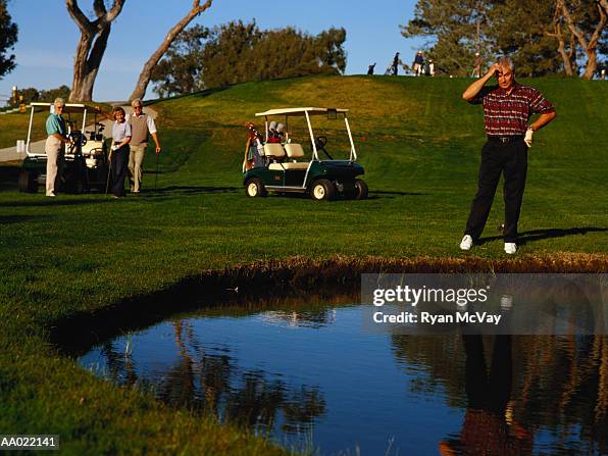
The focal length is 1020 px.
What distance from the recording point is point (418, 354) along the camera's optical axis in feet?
25.1

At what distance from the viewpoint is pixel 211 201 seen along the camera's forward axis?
20.1 meters

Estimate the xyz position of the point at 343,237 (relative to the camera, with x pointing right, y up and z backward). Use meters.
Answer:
(0.51, -0.12, -13.27)

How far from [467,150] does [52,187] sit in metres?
25.5

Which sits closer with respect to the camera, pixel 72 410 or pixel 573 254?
pixel 72 410

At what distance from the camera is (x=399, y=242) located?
12.7 meters

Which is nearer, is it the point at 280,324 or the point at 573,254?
the point at 280,324

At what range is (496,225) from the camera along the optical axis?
50.1 feet

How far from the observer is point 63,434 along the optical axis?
4407mm

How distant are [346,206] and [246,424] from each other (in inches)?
558

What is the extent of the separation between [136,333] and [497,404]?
10.3 feet

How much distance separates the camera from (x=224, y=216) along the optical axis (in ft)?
54.2

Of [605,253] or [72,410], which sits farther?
[605,253]

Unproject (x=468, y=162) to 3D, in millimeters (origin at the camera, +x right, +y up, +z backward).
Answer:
(6139, 2433, -37838)

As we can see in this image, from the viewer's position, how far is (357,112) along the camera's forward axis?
181 feet

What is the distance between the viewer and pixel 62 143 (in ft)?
62.6

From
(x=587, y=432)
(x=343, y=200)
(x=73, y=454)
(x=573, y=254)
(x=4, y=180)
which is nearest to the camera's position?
(x=73, y=454)

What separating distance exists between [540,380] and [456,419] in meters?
1.23

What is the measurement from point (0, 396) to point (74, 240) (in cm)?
741

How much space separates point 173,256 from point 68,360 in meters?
4.74

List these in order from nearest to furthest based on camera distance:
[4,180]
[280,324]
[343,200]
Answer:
[280,324]
[343,200]
[4,180]

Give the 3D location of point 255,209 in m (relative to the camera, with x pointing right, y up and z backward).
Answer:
(-0.87, 0.33, -18.31)

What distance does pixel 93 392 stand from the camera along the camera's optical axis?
207 inches
